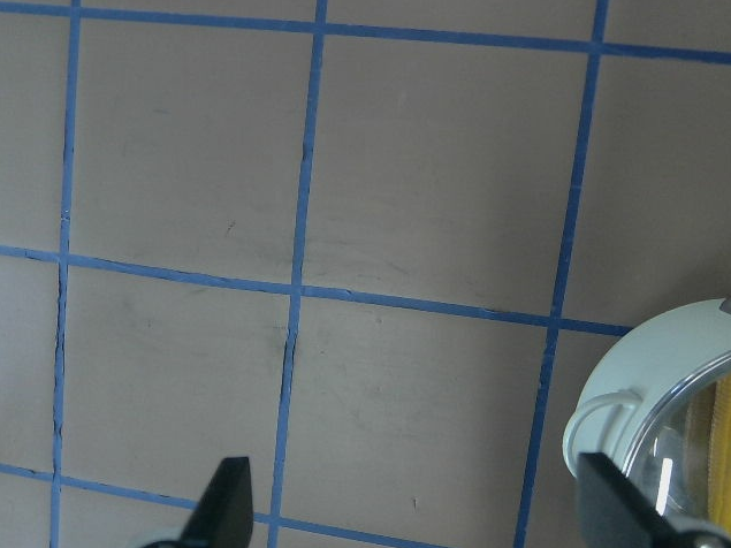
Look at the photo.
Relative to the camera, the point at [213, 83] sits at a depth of 19 in.
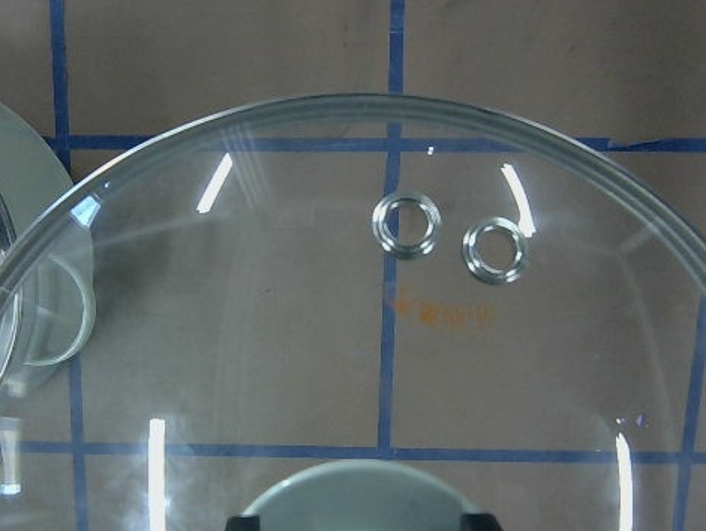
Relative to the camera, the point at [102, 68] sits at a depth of 20 in.
